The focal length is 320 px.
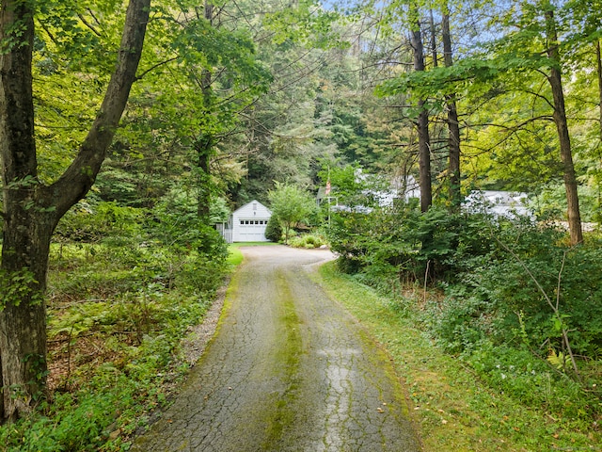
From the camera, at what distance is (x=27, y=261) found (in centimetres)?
320

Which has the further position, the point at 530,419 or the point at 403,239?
the point at 403,239

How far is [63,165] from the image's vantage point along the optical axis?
16.8 feet

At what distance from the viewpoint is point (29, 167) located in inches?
130

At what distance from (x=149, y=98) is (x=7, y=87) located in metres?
4.06

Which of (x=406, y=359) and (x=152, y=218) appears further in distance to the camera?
(x=152, y=218)

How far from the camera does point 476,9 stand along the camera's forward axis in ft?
26.4

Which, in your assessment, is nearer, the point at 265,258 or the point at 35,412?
the point at 35,412

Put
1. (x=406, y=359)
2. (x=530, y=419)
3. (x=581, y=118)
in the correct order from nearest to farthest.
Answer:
(x=530, y=419) → (x=406, y=359) → (x=581, y=118)

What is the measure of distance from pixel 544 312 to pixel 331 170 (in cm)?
827

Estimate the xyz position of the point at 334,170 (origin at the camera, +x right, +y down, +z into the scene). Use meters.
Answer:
(1.20, -1.98, 11.62)

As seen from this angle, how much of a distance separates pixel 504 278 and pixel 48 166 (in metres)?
6.89

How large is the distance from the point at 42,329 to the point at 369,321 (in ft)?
17.4

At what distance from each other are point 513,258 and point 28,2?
22.3ft

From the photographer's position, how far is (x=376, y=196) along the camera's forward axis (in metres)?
10.8

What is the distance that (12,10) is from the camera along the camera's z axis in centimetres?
310

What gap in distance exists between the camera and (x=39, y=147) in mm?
5438

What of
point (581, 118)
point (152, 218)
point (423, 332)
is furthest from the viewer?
point (581, 118)

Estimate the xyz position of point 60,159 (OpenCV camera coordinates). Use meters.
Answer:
(-3.90, -1.08, 5.26)

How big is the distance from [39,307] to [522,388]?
17.6ft

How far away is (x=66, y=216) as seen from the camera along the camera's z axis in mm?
5332

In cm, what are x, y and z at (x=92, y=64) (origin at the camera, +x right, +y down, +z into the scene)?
(-261, -202, 406)

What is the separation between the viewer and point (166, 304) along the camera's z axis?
6.59m
